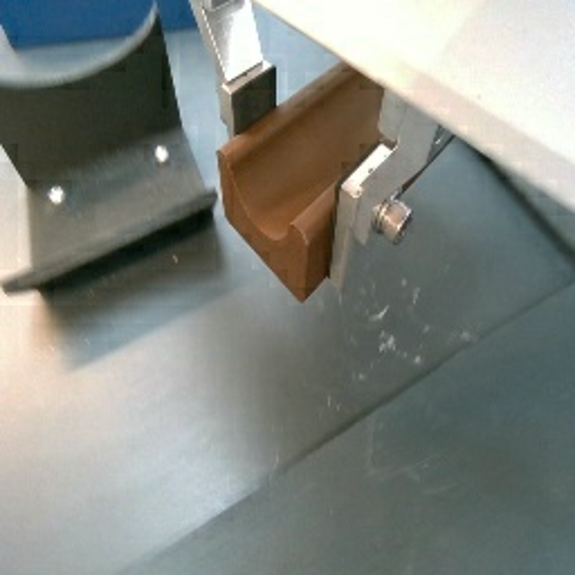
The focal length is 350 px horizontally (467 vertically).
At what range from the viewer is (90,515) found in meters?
0.17

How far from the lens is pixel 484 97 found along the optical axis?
0.06m

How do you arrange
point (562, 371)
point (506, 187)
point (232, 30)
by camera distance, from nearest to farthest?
point (232, 30) → point (562, 371) → point (506, 187)

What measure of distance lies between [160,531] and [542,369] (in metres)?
0.19

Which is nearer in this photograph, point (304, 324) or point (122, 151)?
point (304, 324)

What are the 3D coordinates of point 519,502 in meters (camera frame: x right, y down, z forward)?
(0.079, 0.054, 0.115)

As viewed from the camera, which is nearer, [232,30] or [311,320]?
[232,30]

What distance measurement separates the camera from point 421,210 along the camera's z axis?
0.25m

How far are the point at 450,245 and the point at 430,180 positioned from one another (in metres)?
0.05

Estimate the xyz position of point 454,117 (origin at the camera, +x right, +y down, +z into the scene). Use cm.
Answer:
(3.5, -2.5, 6.9)

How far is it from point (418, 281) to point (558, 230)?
0.10 m

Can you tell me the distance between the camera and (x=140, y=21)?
0.35 m

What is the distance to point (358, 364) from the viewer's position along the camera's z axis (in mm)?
201

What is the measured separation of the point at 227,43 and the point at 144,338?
0.447 feet

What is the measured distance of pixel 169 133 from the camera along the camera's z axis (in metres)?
0.28

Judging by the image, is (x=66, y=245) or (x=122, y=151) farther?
(x=122, y=151)

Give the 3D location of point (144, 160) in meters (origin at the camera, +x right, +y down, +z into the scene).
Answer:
(-0.104, -0.072, 0.266)

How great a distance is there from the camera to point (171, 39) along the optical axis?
1.161 ft

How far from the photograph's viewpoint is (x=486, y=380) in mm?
168

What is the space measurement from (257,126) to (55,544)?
0.17 meters

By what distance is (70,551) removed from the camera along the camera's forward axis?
162 millimetres

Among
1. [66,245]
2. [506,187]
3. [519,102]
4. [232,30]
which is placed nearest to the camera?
[519,102]

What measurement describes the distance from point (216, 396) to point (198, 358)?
21 millimetres
